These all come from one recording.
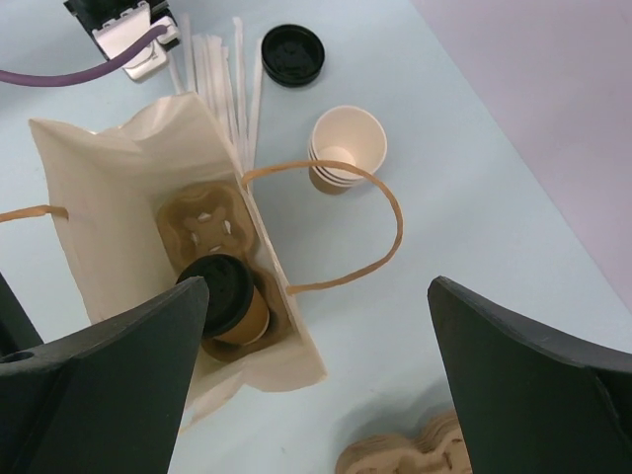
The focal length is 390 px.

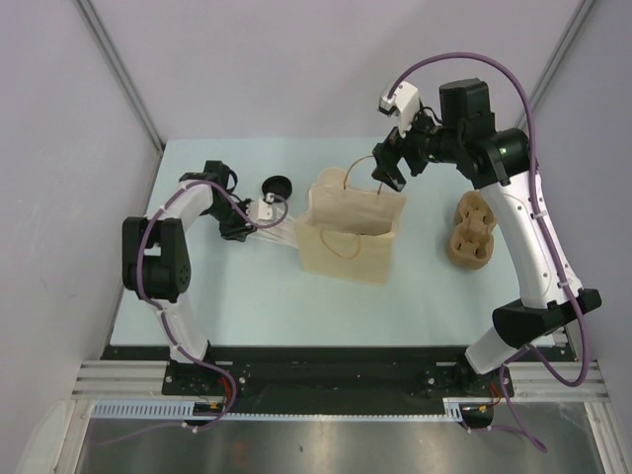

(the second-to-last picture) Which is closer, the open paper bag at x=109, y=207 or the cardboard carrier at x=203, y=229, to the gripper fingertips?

the open paper bag

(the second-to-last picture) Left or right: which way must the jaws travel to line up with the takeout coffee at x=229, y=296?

left

